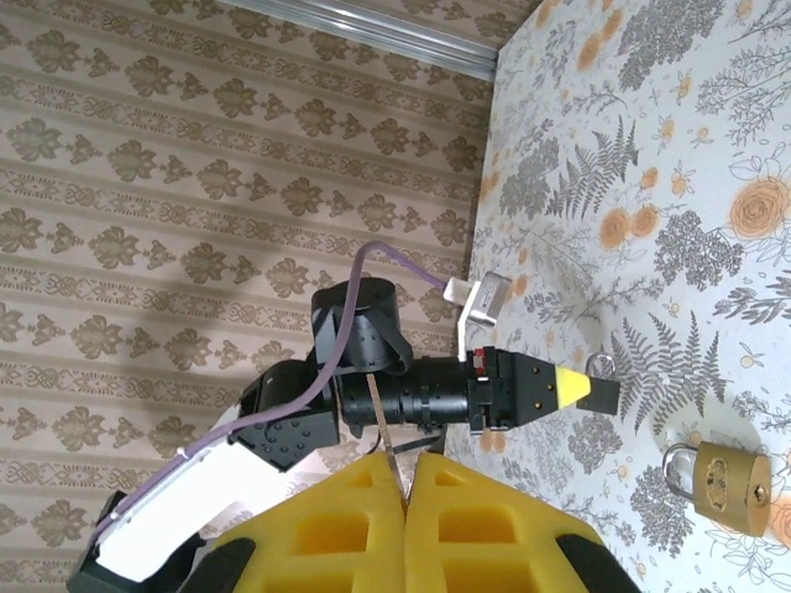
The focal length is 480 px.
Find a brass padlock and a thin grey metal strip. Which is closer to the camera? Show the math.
Brass padlock: at (732, 478), depth: about 29.4 cm
Thin grey metal strip: at (336, 17), depth: about 83.5 cm
Depths: 29.4 < 83.5
Closer to the camera: brass padlock
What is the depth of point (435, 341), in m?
0.881
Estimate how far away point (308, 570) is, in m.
0.059
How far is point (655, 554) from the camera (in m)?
0.358
